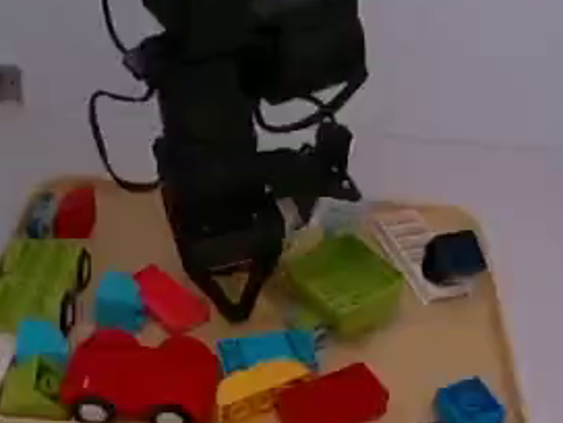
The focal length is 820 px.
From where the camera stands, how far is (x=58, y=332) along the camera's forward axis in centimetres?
52.5

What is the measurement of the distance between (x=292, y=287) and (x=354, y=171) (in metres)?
0.212

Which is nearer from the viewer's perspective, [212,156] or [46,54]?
[212,156]

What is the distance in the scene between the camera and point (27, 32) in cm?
78.2

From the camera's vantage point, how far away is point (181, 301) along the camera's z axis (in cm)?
58.4

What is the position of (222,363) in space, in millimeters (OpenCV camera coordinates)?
(-39, 99, 529)

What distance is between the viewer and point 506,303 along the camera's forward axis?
0.627 meters

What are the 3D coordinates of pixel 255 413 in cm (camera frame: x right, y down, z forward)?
(-1.7, 12.7, 51.0)

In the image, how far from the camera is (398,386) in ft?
1.794

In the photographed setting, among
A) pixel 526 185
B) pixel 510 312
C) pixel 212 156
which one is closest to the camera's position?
pixel 212 156

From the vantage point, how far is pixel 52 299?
55.3 centimetres

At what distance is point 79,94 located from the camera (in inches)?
32.18

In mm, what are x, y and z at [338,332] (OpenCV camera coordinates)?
(40, 86, 578)

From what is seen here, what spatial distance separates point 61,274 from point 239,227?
0.499 ft

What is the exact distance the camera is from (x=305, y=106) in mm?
804

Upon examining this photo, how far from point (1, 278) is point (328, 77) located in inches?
11.00

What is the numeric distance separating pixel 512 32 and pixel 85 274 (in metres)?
0.437

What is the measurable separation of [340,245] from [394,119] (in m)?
0.247

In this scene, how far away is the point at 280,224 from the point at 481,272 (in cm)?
17.4

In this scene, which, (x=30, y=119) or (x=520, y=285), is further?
(x=30, y=119)

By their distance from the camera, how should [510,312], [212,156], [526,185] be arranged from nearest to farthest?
[212,156] < [510,312] < [526,185]

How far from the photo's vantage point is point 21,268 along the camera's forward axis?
58.3 cm

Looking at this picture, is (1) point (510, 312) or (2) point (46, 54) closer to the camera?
(1) point (510, 312)
